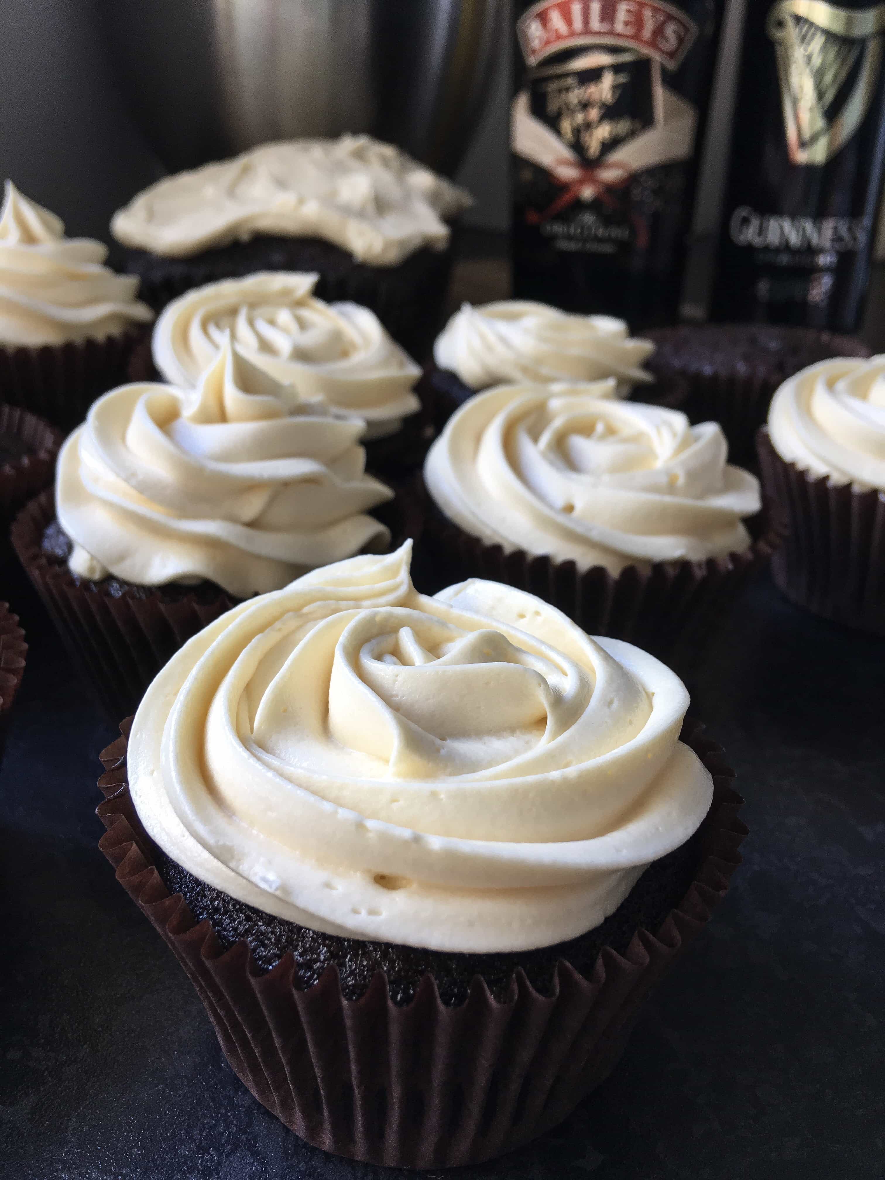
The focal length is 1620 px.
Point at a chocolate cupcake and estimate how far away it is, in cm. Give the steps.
Pixel: (416, 853)
Endpoints: (156, 683), (637, 1000)
Apparent span = √((637 − 156)² + (1000 − 683)²) = 576 px
True span ≈ 6.1 cm
Depth = focal length × true span ÷ apparent span = 1620 × 6.1 ÷ 576 = 17.2 cm
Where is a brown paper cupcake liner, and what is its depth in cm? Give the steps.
Pixel: (424, 1039)
Endpoints: (207, 1010), (636, 1015)
Apparent span = √((636 − 207)² + (1015 − 1010)²) = 429 px
True span ≈ 4.6 cm
Depth = focal length × true span ÷ apparent span = 1620 × 4.6 ÷ 429 = 17.4 cm
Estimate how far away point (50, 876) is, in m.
0.217
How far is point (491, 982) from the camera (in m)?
0.164
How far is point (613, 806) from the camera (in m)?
0.171
